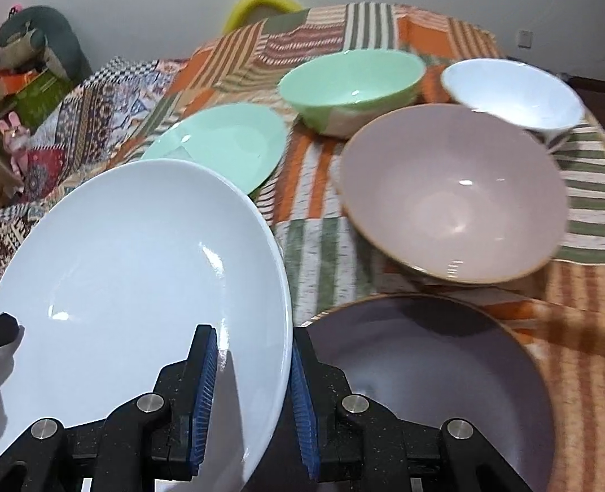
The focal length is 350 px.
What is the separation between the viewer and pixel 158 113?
0.602 metres

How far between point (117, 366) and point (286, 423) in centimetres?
9.5

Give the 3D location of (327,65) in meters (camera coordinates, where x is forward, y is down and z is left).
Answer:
(0.345, -0.196, -0.033)

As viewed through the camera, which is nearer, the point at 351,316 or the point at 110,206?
the point at 110,206

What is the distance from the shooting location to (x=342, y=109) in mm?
259

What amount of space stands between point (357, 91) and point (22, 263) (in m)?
0.343

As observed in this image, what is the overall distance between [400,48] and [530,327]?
1.467ft

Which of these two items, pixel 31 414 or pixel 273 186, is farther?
pixel 273 186

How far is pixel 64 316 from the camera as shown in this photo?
0.157 metres

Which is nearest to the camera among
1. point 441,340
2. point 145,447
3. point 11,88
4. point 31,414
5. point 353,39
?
point 145,447

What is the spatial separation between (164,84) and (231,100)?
43.5 cm

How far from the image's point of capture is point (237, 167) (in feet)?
1.130

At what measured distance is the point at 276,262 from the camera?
12.4 cm

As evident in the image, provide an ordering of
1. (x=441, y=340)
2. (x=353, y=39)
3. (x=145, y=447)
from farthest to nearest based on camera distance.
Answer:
1. (x=353, y=39)
2. (x=441, y=340)
3. (x=145, y=447)

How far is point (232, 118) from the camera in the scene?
0.386 meters

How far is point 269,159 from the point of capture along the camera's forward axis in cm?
32.8

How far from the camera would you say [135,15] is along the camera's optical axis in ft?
3.909

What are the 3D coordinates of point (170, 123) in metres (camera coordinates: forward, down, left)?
(0.439, -0.171, 0.178)

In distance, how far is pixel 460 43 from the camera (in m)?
0.537

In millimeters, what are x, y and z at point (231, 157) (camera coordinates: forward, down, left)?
(357, -94, 73)

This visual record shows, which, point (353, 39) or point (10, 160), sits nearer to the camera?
point (353, 39)

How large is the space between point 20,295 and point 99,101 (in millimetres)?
849

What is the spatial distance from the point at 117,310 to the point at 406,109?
238mm
